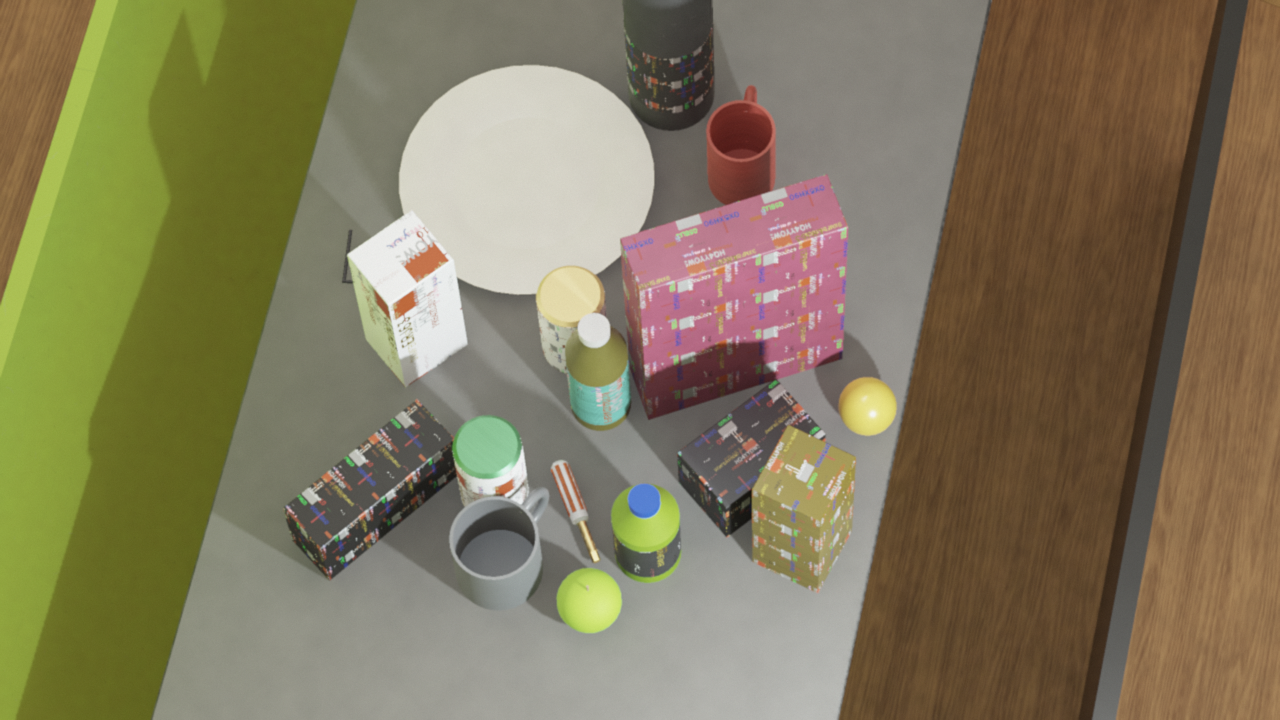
Query: Range to the point at (x=212, y=527)? Roughly is fine.
Result: The depth is 13ft.
Query: Between the can near (x=489, y=460) and the point at (x=1235, y=208), how far is it? Roughly is fine.
Result: It's about 5ft.
Query: i need the depth for the point at (x=625, y=668)
Roughly is fine.
Result: Roughly 13ft from the viewpoint.
Query: Please tell me the depth of the screwdriver near (x=574, y=504) as seen from the camera. Roughly is fine.
Result: 13ft.
